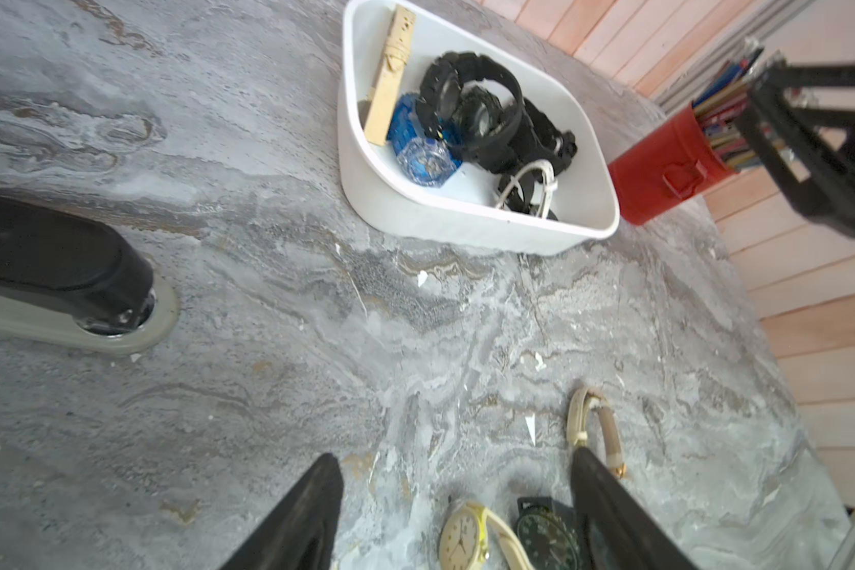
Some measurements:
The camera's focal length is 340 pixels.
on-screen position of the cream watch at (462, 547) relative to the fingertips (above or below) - Below
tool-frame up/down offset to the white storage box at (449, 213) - Up by 2.3 cm
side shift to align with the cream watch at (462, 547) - Right by 0.4 cm
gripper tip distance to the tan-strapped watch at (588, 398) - 22.0 cm
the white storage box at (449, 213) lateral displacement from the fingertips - Left by 0.4 cm
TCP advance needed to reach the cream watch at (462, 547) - 3.8 cm
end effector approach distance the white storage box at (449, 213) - 13.6 cm
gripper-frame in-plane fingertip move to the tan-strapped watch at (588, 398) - Right by 10.9 cm; down by 12.6 cm
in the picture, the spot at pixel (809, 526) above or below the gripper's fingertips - Below
